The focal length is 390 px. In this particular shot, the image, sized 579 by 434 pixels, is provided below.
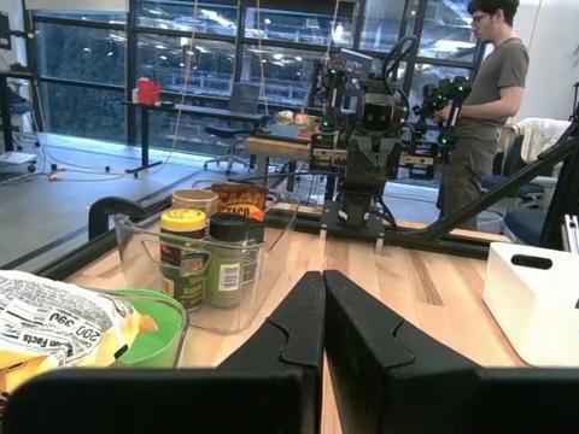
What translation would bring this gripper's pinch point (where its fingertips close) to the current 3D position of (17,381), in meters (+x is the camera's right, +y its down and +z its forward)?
(-0.130, 0.052, 0.060)

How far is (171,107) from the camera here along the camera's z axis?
13.698ft

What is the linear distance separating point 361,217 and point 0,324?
62.8 cm

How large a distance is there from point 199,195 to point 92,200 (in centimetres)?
341.3

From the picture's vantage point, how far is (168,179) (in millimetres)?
4287

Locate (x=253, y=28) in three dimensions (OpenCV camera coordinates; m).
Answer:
(-0.387, -2.053, 4.254)

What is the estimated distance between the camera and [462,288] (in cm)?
59.8

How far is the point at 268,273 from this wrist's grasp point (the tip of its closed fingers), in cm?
44.9

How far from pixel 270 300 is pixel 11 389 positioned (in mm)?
350

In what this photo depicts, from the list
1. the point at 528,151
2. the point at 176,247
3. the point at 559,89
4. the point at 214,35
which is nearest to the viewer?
the point at 176,247

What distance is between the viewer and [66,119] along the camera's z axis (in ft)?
15.589

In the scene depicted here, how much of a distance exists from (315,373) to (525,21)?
4.340 meters

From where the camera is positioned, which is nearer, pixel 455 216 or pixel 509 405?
pixel 509 405

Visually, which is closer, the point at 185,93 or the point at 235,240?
the point at 235,240

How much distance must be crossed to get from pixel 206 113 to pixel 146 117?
755 mm

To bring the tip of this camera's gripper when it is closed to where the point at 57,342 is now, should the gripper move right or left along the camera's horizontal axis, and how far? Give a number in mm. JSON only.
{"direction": "left", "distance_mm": 122}

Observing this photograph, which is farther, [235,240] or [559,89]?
[559,89]

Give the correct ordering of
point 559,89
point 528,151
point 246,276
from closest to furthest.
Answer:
1. point 246,276
2. point 528,151
3. point 559,89

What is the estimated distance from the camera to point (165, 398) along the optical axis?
3.5 centimetres

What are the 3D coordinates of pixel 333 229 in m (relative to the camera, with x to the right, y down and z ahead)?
(0.083, 0.024, 0.742)

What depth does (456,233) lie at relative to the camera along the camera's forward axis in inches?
31.62

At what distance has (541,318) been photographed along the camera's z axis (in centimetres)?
40.6

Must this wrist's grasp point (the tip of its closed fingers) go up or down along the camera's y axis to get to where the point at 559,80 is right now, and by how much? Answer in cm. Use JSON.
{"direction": "up", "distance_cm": 125.3}

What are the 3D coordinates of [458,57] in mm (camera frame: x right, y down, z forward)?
(1833, -1729, 4209)

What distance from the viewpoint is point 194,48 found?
435.9 centimetres

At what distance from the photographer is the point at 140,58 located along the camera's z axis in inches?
175.27

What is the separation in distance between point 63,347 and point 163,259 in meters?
0.252
